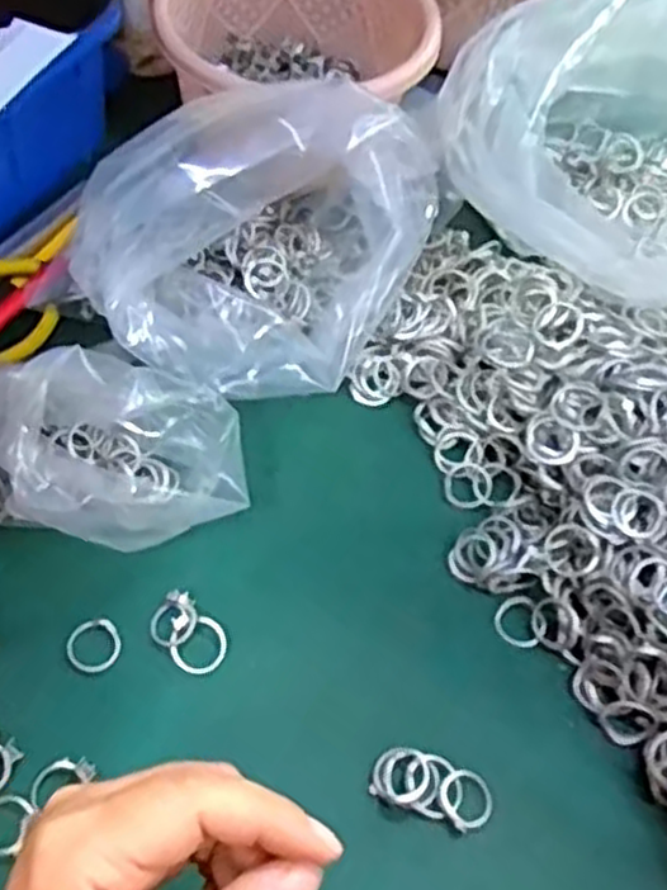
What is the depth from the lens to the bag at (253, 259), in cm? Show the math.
Edges: (73, 238), (427, 238)
Physical size parallel to the image plane ≈ 16.4 cm
Size in pixels = 427 - 73 = 354 px
Focal length ≈ 930 px
Distance = focal length * physical size / size in pixels = 930 * 16.4 / 354 = 43.1 cm
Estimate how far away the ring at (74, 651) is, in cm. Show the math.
Edges: (93, 618), (93, 675)
Physical size parallel to the image plane ≈ 2.3 cm
Size in pixels = 675 - 618 = 57 px
Distance = focal length * physical size / size in pixels = 930 * 2.3 / 57 = 37.5 cm
